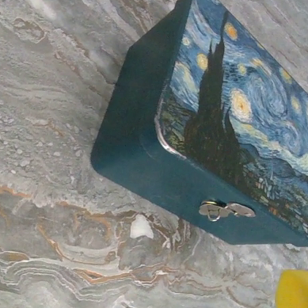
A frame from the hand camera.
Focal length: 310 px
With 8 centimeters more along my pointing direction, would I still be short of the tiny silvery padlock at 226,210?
yes
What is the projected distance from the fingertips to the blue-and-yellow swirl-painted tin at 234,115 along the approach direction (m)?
0.124 meters
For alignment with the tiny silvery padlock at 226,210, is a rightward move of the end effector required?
yes
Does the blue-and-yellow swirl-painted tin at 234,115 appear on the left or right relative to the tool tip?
right
